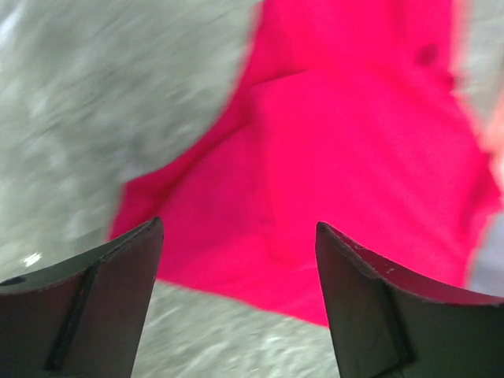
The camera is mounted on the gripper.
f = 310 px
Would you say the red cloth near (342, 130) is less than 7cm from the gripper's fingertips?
No.
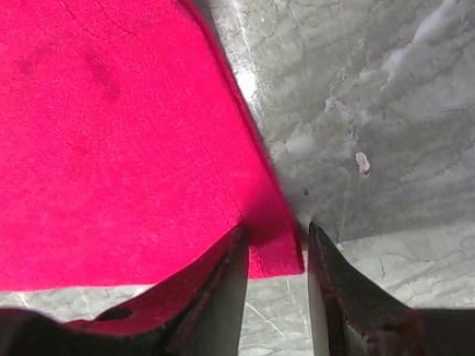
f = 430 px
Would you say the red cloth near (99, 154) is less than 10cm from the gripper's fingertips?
Yes.
